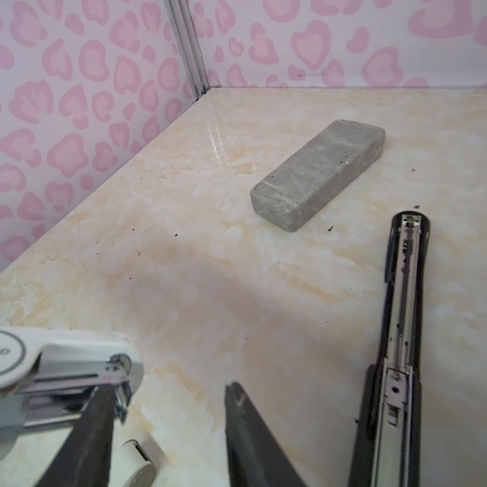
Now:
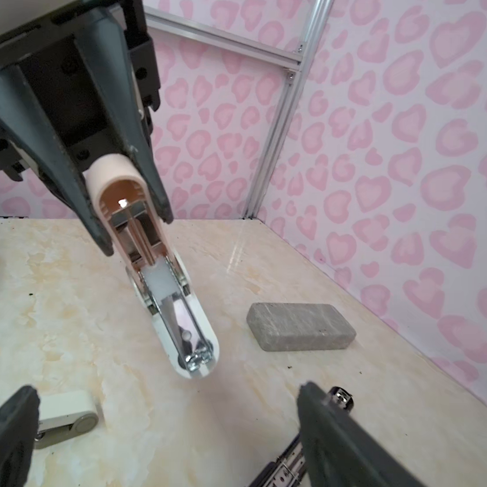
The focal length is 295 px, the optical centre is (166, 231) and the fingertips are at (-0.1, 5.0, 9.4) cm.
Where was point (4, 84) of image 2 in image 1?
out of view
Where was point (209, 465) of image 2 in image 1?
[302, 421]
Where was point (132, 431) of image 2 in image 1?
[199, 445]
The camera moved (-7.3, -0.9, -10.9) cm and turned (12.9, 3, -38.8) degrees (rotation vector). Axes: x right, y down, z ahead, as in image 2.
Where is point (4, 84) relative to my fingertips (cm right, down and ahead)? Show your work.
Same point in image 1: out of view, so can't triangulate
Depth ≈ 11.7 cm
Right of the camera ≈ -6.4 cm
Down from the camera ≈ -5.5 cm
Offset = (right, down, depth) − fingertips = (-6.4, -5.5, 11.7) − (-0.1, 5.0, 9.4) = (-6.3, -10.5, 2.3) cm
Between the fingers? no
